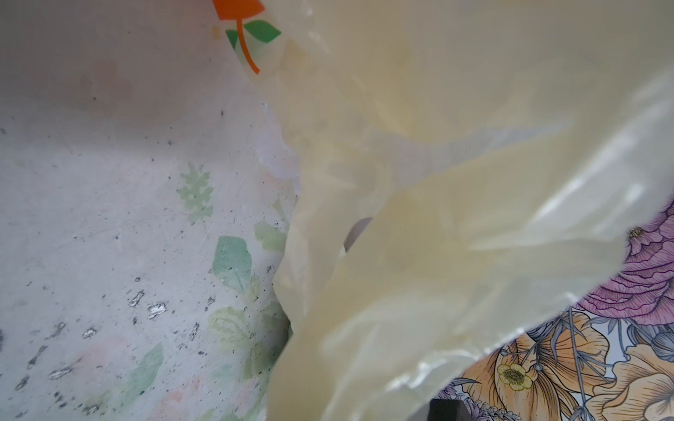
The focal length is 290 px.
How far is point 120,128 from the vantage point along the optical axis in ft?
0.412

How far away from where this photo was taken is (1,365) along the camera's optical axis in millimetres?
111

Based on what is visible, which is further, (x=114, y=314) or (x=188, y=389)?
(x=188, y=389)

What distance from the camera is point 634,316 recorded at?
62.1cm

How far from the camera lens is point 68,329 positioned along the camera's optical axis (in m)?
0.128

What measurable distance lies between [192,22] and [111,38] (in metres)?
0.040

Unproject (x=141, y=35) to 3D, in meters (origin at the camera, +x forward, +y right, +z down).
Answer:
(0.123, -0.089, -0.074)

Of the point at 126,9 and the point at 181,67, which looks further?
the point at 181,67

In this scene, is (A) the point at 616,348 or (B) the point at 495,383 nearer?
(A) the point at 616,348

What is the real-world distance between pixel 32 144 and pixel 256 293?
16.9 centimetres

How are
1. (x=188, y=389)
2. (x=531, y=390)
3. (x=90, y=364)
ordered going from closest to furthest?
(x=90, y=364) → (x=188, y=389) → (x=531, y=390)

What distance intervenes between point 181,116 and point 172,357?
0.146 m

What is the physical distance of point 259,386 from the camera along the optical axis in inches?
10.83

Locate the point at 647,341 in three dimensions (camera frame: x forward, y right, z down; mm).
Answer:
(613, 595, 238)

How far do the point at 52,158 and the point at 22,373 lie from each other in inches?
3.70

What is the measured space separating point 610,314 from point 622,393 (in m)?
0.148

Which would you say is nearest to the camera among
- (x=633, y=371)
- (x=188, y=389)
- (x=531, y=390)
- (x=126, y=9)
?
(x=126, y=9)

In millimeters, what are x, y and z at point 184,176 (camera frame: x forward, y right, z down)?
(158, -88, -18)

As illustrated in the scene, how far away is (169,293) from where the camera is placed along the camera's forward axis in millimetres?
169

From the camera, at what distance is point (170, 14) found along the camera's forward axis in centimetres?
13.1

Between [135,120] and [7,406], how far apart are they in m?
0.135

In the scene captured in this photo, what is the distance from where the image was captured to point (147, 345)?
6.53 inches

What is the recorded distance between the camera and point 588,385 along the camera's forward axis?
65.6cm
